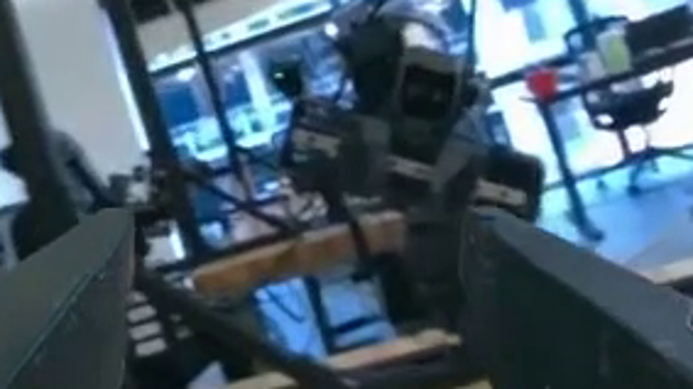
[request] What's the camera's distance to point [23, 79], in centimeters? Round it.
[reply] Roughly 73 centimeters.
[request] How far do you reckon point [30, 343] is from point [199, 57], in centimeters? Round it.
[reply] Best guess: 410 centimeters.
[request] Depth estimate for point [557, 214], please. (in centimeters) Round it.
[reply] Its depth is about 461 centimeters.
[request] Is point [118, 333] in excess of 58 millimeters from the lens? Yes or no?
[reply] yes
